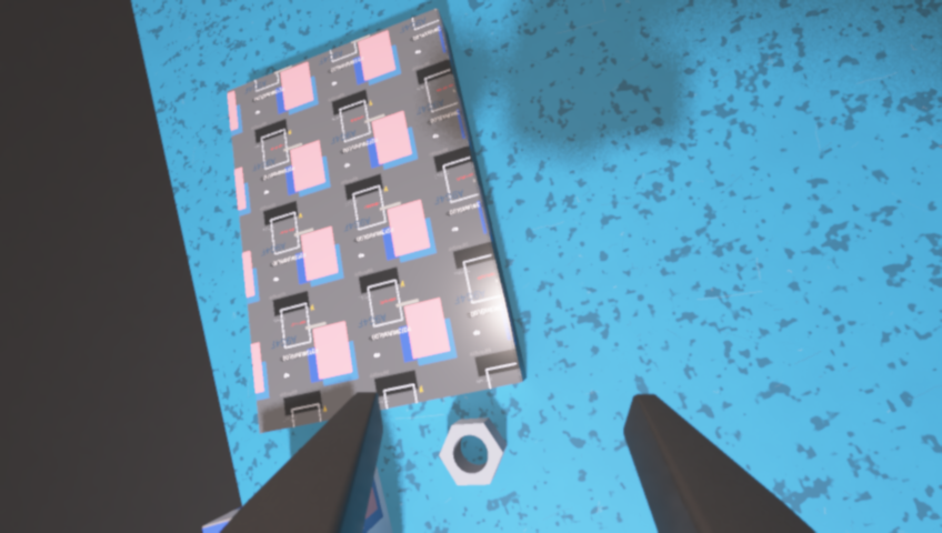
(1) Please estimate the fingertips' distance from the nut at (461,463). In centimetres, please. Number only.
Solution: 14
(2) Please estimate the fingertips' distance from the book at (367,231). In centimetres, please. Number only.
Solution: 18
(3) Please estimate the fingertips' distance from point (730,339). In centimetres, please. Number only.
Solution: 17
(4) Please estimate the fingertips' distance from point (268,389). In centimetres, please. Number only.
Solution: 20
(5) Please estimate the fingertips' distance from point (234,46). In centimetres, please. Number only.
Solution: 38
